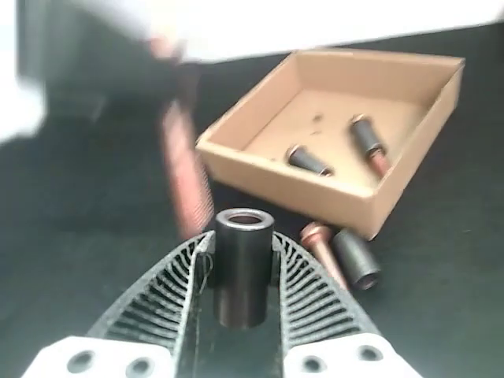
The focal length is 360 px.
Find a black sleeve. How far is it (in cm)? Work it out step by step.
Pixel: (243, 276)
Edge pixels: (239, 329), (250, 209)
Span in the image = √((250 - 239)² + (329 - 209)²) = 121 px
True span ≈ 4.1 cm
Distance = focal length × true span / span in the image = 360 × 4.1 / 121 = 12.2 cm
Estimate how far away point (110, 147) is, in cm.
42.4
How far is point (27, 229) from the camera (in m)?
0.35
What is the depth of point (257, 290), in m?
0.12
